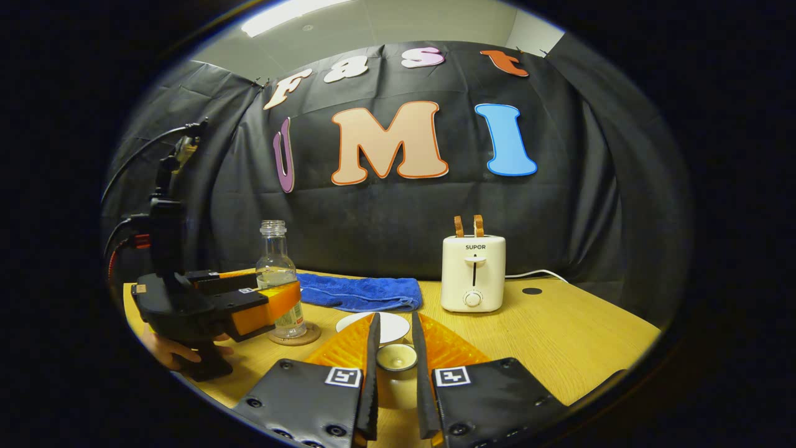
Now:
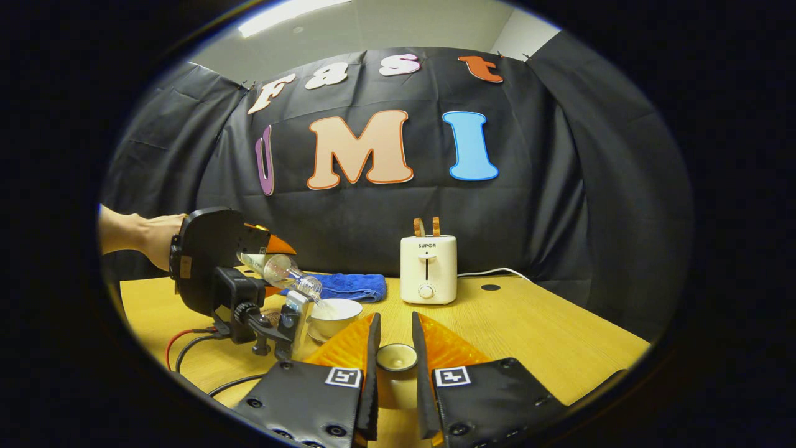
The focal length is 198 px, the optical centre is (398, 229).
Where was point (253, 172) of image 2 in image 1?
[271, 168]
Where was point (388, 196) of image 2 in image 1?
[422, 192]
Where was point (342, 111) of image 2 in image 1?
[366, 102]
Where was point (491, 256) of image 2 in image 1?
[531, 257]
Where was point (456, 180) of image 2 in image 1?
[494, 175]
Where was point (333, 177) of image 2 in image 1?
[360, 172]
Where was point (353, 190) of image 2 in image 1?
[382, 185]
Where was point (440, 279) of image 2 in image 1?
[488, 285]
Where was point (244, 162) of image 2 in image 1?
[262, 159]
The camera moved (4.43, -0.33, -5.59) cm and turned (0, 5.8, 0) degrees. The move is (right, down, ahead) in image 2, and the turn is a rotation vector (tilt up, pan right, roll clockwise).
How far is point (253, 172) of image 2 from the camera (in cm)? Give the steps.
Same point in image 1: (271, 168)
Lens distortion: too large to triangulate
Depth ≈ 70.9 cm
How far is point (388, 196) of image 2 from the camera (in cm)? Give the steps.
Same point in image 1: (422, 192)
Lens distortion: small
Without the rotation = (422, 192) rotated by (0, -5.8, 0) degrees = (402, 192)
Disparity in x = 402 − 388 = 14 px
Pixels from centre = 402 − 398 = 4 px
Depth = (focal length × move right − pixels from centre × move ahead) ÷ disparity = (198 × 4.43 − 4 × (-5.59)) ÷ 14 = (877.14 − (-22.36)) ÷ 14 = 899.5 ÷ 14 = 64.2 cm
